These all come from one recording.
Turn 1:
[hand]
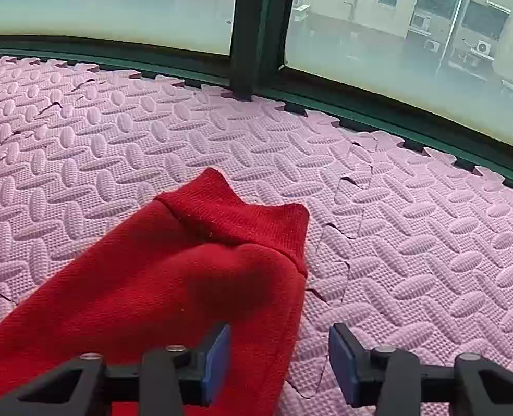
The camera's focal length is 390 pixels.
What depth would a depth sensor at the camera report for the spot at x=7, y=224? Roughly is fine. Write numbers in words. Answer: Nine inches
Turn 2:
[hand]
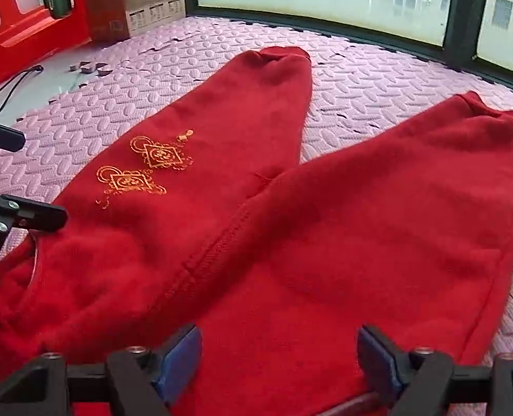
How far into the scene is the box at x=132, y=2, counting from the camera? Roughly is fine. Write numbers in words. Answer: Twenty-seven inches
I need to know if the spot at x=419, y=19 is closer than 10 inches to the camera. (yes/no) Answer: No
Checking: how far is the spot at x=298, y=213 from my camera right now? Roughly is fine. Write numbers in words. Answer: Ten inches
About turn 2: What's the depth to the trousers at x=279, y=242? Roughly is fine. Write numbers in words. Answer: Nine inches
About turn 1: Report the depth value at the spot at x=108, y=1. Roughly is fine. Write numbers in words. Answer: Seventeen inches
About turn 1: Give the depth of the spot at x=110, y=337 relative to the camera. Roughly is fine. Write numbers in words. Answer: Seven inches
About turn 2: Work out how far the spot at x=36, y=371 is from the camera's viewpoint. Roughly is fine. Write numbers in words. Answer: Three inches
